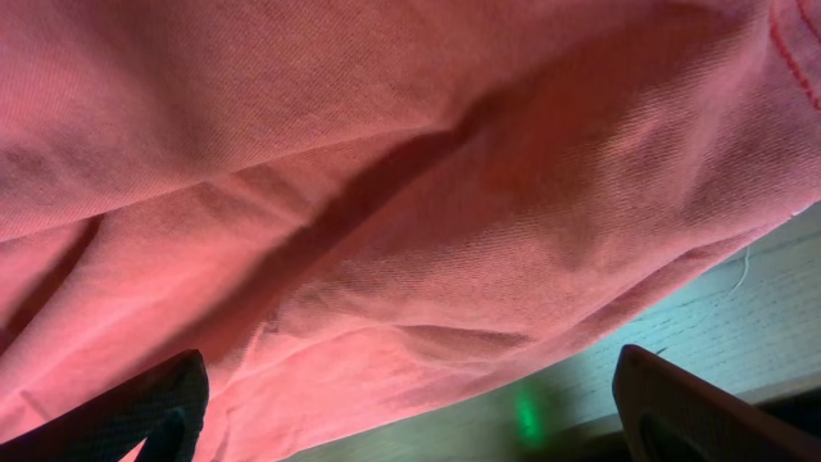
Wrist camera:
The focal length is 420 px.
Distance and direction, both horizontal and vertical, from the gripper's aim to the red fabric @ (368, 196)?
13mm to the left and 24mm up, roughly.
What is the projected distance from the fingertips to the red fabric along the approach direction?
57mm in the pointing direction.
